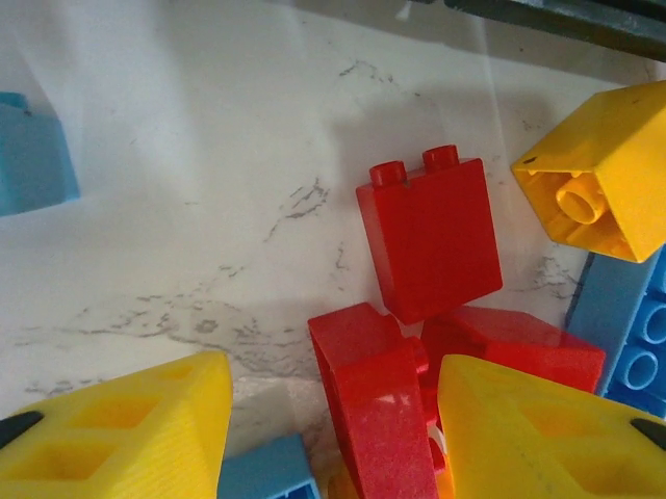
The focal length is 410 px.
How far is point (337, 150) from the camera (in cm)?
11.2
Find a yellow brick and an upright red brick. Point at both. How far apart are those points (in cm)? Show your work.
Yellow brick: pixel (598, 182), depth ~ 9.9 cm
Upright red brick: pixel (429, 239), depth ~ 10.7 cm
Difference across the image ~ 4.2 cm
Depth difference = 10.7 - 9.9 = 0.8 cm
Straight-line distance = sqrt(difference across the image**2 + depth difference**2) = sqrt(4.2**2 + 0.8**2) = 4.3 cm
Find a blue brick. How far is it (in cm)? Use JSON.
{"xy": [635, 333], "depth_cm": 12.7}
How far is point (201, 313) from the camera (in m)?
0.112
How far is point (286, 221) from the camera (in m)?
0.112
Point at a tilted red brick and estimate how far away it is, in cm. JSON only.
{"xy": [375, 405], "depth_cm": 9.5}
